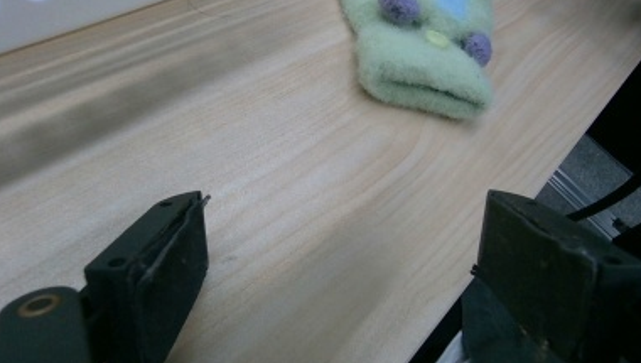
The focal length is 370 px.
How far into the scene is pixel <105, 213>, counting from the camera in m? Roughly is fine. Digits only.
0.10
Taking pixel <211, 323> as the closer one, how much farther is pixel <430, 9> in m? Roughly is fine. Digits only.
0.07
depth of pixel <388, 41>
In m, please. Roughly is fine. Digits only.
0.16
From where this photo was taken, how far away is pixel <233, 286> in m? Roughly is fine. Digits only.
0.11
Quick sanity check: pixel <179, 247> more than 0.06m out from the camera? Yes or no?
yes
